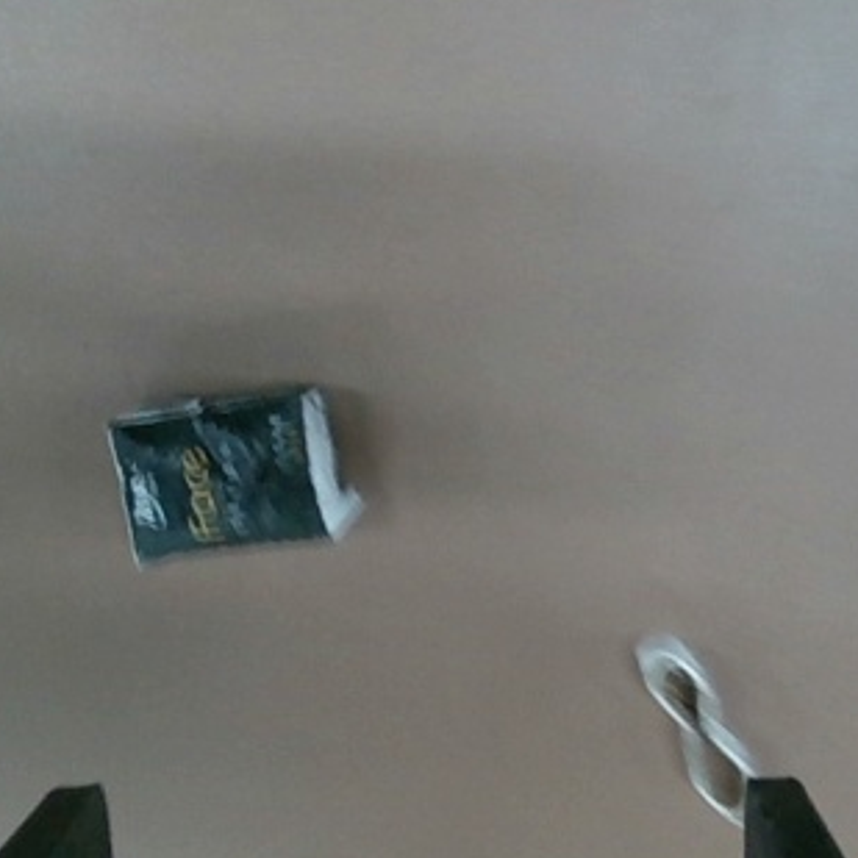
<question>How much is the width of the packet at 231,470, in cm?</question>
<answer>It measures about 5.4 centimetres.</answer>
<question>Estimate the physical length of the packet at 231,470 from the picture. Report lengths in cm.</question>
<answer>7.7 centimetres or so.</answer>
